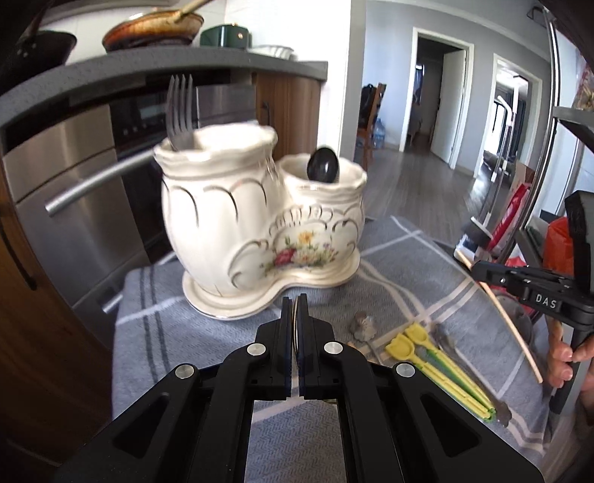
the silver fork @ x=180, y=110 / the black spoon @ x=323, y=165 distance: 14 centimetres
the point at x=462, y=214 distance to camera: 155 centimetres
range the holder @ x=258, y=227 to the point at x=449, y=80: 426 centimetres
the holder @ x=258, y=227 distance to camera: 15 centimetres
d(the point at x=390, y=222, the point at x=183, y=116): 32 centimetres
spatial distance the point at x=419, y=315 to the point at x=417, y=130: 486 centimetres
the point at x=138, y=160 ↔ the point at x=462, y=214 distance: 204 centimetres
